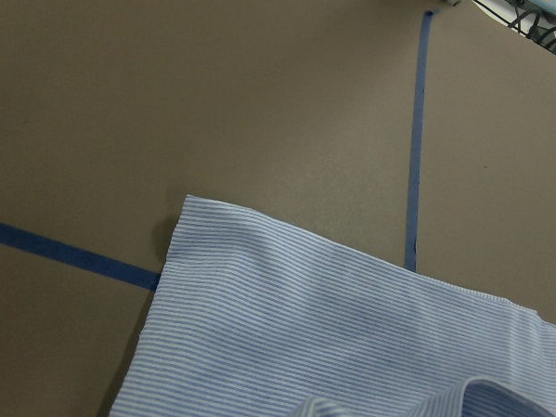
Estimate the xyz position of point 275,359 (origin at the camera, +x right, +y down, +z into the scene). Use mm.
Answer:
(-2, 83, 236)

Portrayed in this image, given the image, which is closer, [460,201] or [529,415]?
[529,415]

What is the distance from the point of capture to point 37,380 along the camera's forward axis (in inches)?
7.90

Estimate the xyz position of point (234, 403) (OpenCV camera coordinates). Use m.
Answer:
(-0.022, 0.100, 0.219)

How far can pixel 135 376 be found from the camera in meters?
0.205

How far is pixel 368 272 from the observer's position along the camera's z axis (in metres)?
0.284

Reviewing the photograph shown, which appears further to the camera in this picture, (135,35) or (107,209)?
(135,35)

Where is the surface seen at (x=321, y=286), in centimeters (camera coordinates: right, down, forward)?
(2.7, 4.8, 26.5)

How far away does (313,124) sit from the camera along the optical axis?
12.88 inches

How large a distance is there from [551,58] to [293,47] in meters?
0.346

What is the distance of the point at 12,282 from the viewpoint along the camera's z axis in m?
0.213

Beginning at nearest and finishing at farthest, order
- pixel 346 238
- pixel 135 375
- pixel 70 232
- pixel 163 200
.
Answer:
1. pixel 135 375
2. pixel 70 232
3. pixel 163 200
4. pixel 346 238

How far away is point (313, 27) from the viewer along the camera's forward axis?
0.371 m

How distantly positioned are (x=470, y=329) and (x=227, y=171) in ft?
0.647

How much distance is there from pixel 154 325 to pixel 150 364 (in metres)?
0.019

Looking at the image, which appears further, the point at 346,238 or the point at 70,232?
the point at 346,238

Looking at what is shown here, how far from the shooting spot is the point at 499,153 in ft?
1.308

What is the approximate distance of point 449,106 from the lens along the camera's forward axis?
0.399 m

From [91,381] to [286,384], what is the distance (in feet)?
0.326

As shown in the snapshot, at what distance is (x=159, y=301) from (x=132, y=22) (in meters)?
0.197

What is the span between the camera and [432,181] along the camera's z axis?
35.1 cm

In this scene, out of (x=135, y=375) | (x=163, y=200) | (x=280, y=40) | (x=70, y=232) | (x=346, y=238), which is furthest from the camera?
(x=280, y=40)

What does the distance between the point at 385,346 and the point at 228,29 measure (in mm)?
256
